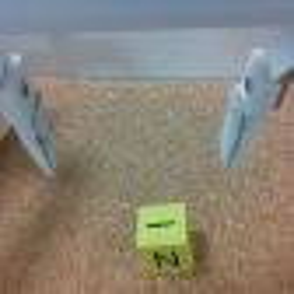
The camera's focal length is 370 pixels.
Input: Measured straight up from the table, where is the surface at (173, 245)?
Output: 33 mm.
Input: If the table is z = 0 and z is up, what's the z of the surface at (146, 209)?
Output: 37 mm.
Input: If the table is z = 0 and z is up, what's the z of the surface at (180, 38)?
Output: 39 mm.
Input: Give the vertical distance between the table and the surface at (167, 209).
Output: 36 mm.
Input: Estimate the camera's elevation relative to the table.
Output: 243 mm.
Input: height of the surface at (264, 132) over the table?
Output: 0 mm.
